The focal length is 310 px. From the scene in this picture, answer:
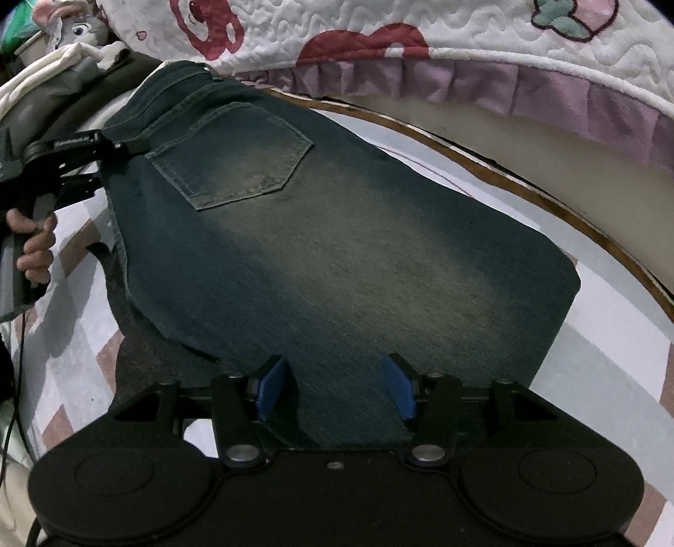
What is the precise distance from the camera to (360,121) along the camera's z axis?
0.31 m

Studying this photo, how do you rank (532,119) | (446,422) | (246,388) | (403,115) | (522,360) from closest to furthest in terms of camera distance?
(446,422)
(246,388)
(522,360)
(532,119)
(403,115)

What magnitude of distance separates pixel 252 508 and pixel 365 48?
350mm

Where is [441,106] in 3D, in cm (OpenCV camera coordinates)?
(10.2, -17.7, 25.2)

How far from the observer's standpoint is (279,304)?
0.498ft

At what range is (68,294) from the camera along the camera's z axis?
0.809 feet

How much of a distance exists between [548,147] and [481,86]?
0.251 ft

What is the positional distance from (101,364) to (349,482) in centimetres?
25.2

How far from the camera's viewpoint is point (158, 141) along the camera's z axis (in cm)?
25.3

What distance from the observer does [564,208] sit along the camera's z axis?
0.23 m

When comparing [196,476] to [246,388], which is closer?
[196,476]

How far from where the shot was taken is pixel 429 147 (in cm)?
28.0

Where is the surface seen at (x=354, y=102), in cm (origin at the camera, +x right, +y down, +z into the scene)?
(2.2, -22.3, 32.3)

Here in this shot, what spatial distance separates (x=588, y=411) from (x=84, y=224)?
1.794ft

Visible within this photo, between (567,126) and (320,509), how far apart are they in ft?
0.88

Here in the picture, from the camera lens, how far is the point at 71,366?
20.4 cm

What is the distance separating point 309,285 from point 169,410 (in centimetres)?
9.8

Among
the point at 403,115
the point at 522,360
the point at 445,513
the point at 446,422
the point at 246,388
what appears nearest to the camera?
the point at 445,513

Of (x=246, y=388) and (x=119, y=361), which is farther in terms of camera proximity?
(x=119, y=361)

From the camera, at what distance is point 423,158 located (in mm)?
273

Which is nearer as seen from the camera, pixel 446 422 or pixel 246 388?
pixel 446 422

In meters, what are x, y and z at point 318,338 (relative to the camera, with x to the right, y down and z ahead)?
(-0.008, 0.022, 0.141)

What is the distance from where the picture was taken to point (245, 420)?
6.7 cm
